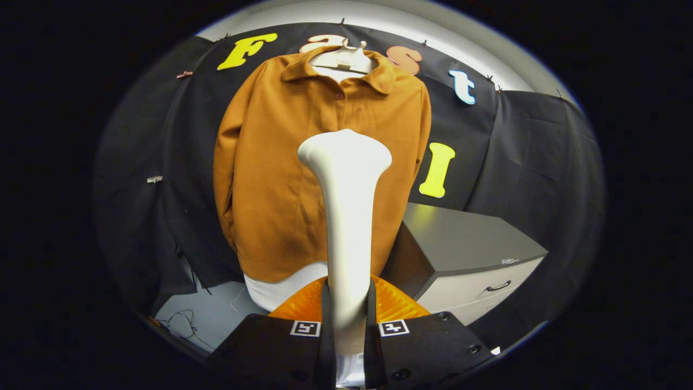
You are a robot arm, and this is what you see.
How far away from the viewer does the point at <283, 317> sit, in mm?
73
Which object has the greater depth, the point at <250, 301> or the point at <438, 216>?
point at <250, 301>
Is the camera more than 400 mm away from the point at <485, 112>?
yes
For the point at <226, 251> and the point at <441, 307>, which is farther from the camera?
point at <226, 251>
